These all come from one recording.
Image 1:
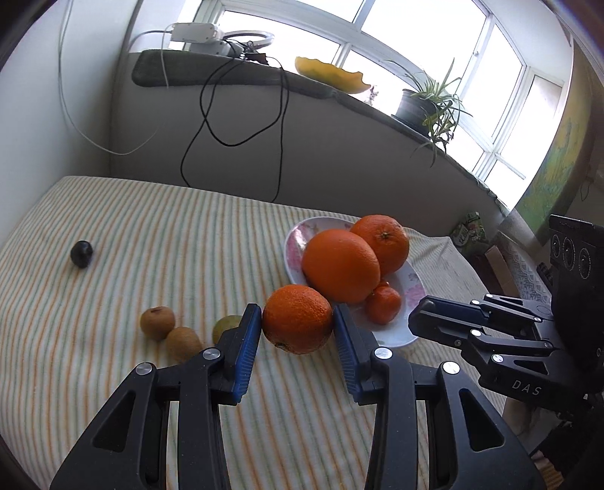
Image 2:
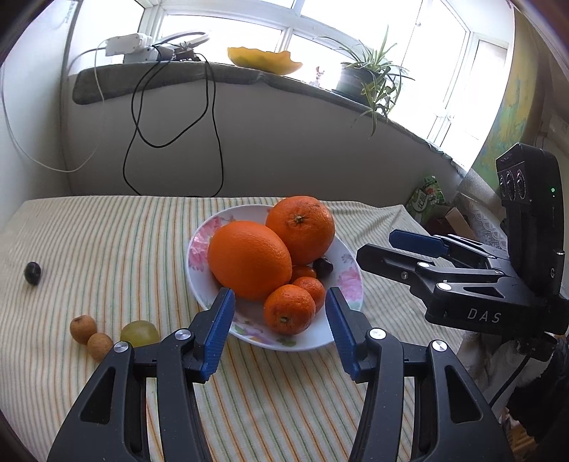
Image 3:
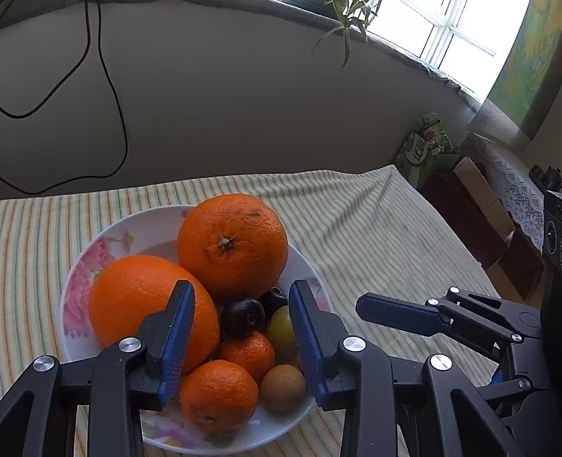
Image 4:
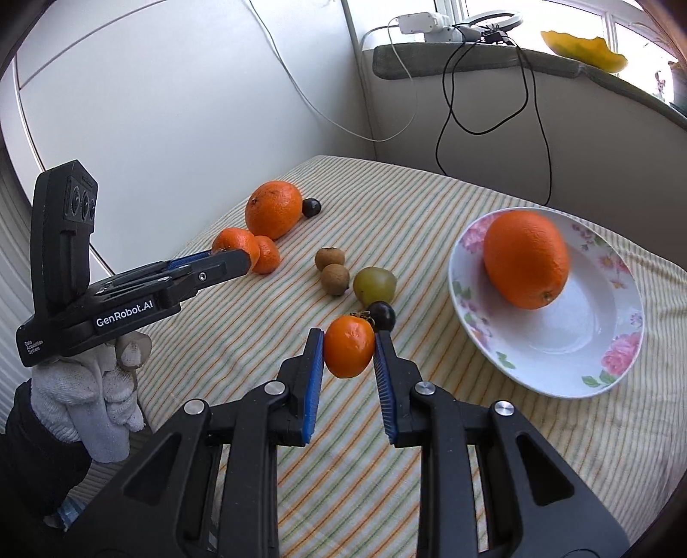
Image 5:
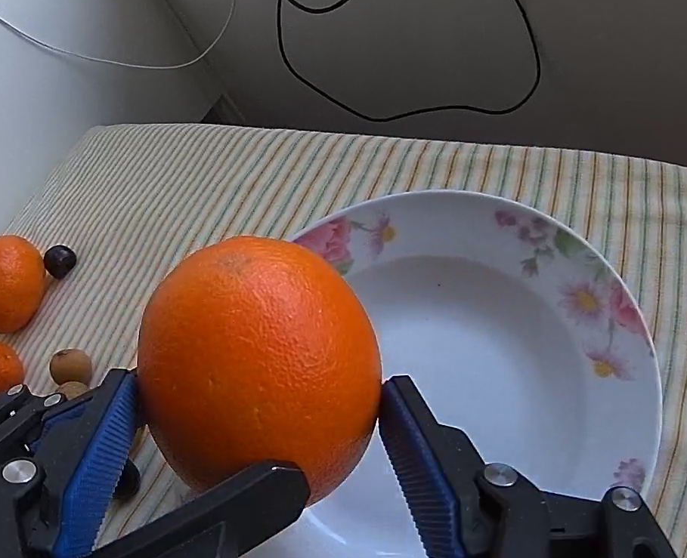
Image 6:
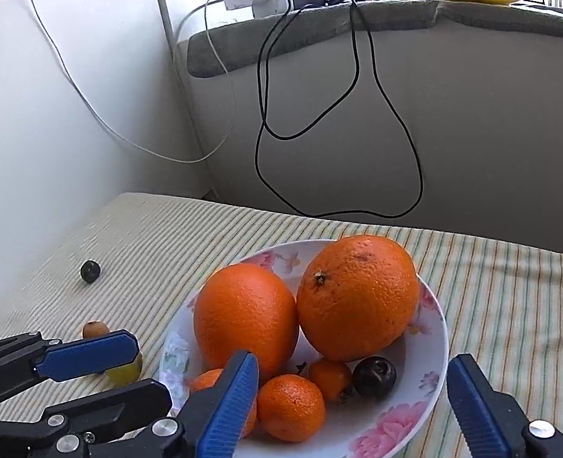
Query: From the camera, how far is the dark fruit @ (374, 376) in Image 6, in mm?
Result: 169 millimeters.
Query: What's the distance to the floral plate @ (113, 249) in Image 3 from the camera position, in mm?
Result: The camera is 180 millimeters from the floral plate @ (113, 249) in Image 3.
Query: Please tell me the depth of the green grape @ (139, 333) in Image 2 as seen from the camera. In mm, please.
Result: The depth is 123 millimeters.
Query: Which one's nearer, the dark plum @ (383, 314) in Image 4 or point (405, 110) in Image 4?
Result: the dark plum @ (383, 314) in Image 4
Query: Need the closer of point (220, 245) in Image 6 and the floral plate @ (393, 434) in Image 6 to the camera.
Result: Looks like the floral plate @ (393, 434) in Image 6.
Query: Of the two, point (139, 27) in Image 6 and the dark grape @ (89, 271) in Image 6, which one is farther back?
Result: It would be point (139, 27) in Image 6.
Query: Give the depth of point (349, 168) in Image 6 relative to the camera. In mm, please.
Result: 532 millimeters or so.
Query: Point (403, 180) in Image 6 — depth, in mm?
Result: Looks like 498 millimeters.
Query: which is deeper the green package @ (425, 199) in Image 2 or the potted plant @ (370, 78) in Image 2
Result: I think the green package.
